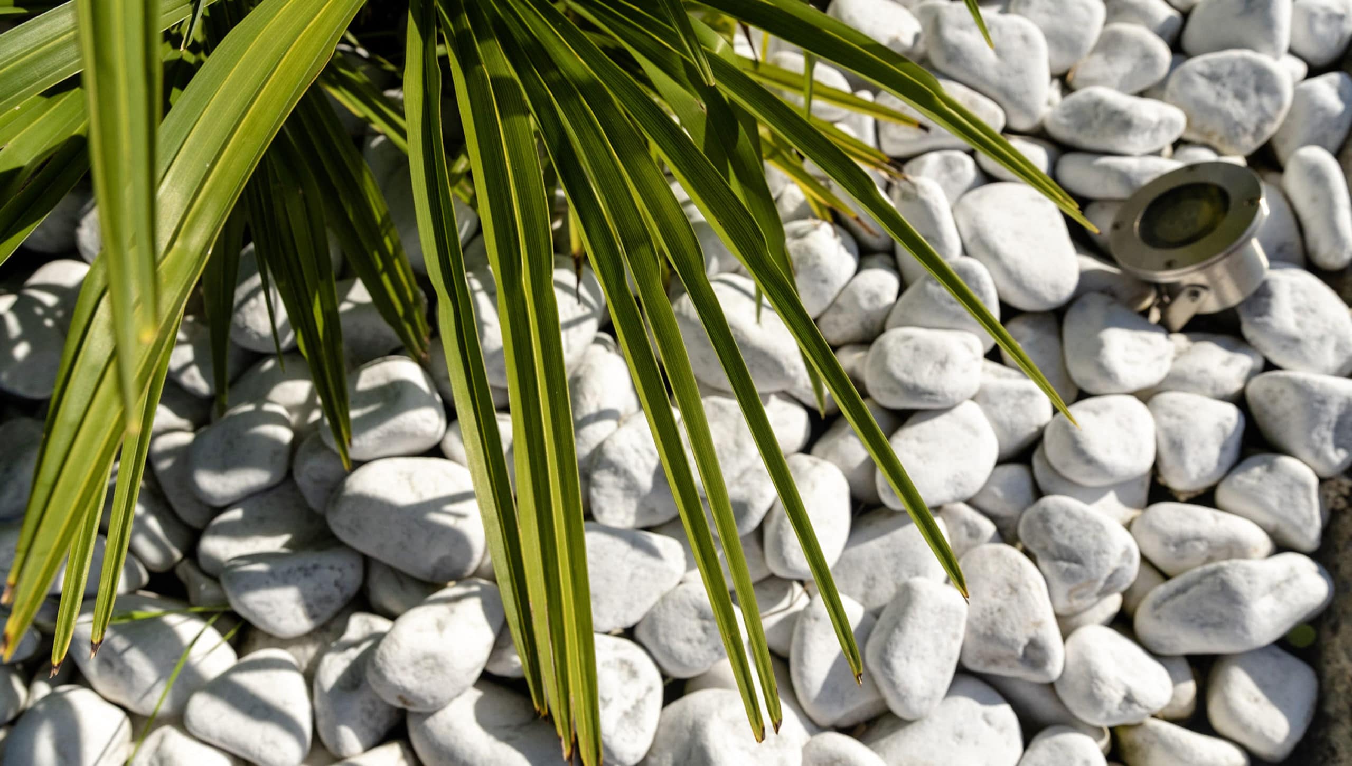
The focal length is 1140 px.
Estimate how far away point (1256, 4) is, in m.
0.730
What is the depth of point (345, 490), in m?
0.552
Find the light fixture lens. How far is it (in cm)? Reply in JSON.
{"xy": [1183, 218], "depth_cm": 63.8}
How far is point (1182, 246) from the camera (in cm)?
62.6
